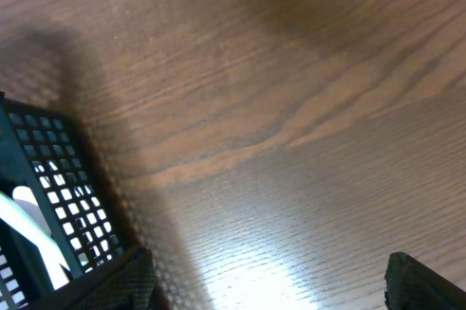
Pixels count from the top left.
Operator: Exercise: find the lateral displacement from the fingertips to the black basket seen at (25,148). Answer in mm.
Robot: Best guess: 163 mm left.
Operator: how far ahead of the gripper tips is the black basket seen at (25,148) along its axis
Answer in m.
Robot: Approx. 0.116 m.
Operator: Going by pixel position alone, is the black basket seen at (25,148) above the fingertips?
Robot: Yes.
